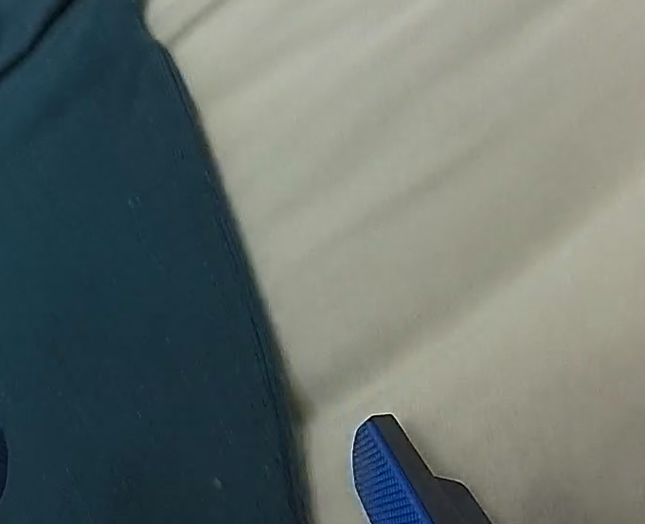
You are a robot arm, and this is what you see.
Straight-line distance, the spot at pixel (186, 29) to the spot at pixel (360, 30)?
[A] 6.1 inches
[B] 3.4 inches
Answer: B
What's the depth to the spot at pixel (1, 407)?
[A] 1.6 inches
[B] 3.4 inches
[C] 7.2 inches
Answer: C
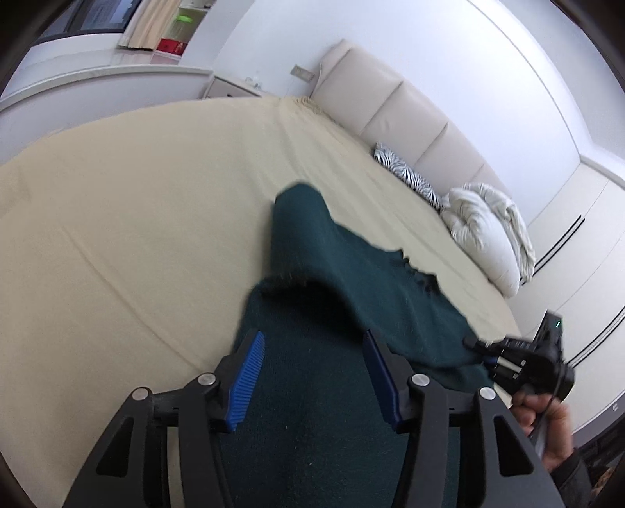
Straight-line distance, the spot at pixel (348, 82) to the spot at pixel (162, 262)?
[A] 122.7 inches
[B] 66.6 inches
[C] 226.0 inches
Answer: B
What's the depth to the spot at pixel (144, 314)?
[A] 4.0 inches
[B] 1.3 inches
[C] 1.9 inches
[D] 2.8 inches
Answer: A
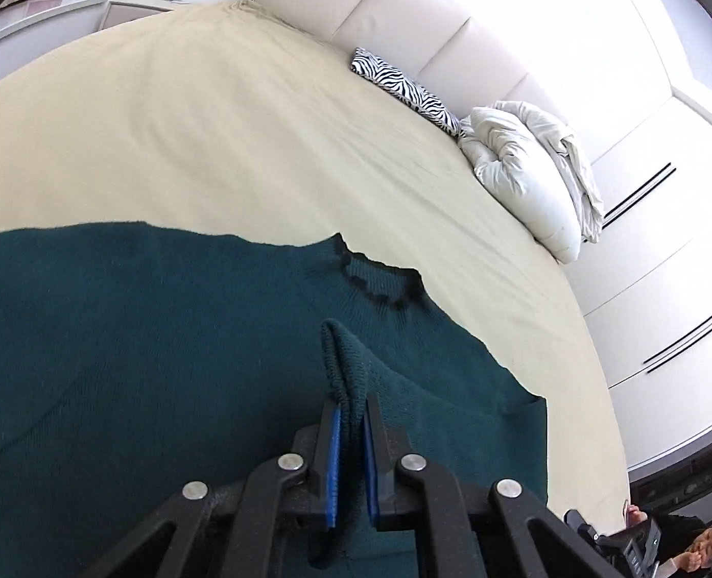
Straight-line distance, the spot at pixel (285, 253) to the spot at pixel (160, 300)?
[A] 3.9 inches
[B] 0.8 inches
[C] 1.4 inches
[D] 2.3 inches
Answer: A
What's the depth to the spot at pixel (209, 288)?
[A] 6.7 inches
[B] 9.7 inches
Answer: A
